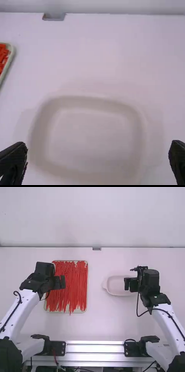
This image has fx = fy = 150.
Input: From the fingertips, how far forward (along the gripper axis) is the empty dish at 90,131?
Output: 0.148 m.
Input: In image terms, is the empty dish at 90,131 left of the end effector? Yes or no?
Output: Yes.
